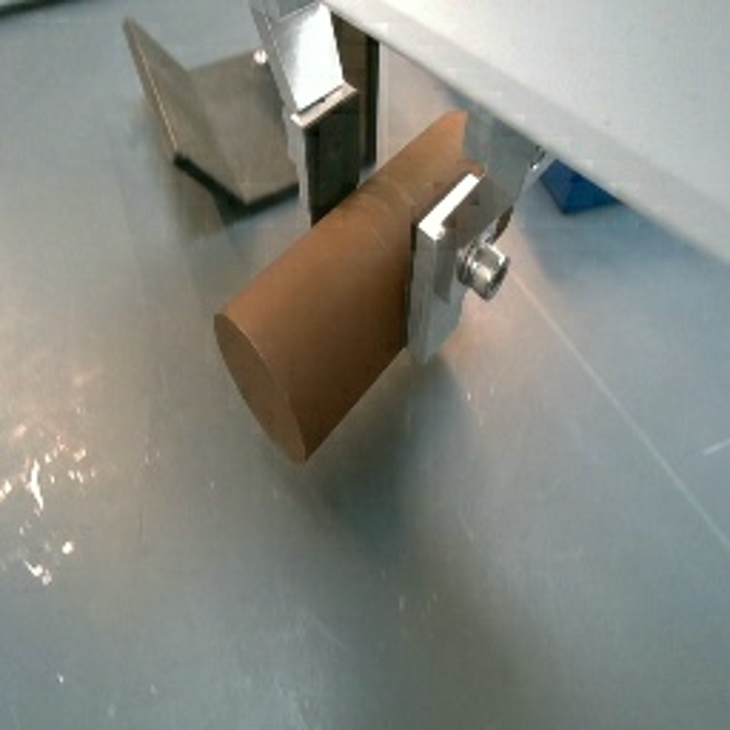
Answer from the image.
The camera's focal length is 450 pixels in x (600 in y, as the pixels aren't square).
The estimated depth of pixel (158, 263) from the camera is 21.5 centimeters.
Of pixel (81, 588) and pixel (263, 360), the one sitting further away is pixel (81, 588).
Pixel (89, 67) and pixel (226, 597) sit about 30.5 centimeters from each other.
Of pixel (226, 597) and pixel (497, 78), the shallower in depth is pixel (497, 78).
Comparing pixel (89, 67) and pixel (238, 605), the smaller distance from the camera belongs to pixel (238, 605).
